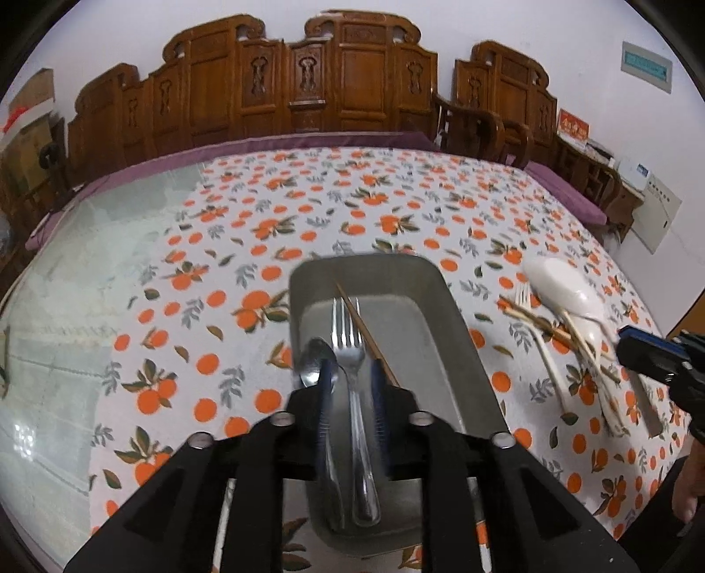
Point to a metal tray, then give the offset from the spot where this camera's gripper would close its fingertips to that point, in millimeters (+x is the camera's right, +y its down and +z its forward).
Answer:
[450,318], offset (77, -21, 72)

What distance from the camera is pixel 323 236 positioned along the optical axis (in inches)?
12.74

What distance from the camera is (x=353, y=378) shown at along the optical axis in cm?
20.4

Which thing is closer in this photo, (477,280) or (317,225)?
(477,280)

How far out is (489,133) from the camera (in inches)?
25.17

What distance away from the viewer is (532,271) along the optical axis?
0.992ft

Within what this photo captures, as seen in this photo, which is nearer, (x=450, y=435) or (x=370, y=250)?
(x=450, y=435)

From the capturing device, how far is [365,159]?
1.686 ft

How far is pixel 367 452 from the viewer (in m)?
0.167

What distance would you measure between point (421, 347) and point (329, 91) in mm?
1196

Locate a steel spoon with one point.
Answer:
(314, 357)

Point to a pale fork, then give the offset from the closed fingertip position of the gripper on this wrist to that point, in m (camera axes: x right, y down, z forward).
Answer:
(544,348), offset (0.198, 0.015, 0.094)

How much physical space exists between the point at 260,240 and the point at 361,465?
27.0 centimetres

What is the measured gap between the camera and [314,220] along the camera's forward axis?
0.348 meters

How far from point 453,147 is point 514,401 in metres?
0.992

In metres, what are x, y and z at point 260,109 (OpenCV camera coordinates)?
(-0.405, -0.844, 0.934)

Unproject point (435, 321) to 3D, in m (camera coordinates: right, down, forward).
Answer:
(0.073, 0.018, 0.227)

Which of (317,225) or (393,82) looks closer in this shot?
(317,225)

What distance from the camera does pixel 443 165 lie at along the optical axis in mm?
534

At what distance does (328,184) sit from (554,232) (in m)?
0.427

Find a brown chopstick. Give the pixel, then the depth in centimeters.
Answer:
(366, 335), 23.1 centimeters

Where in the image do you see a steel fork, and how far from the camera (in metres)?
(348, 348), 0.220 metres
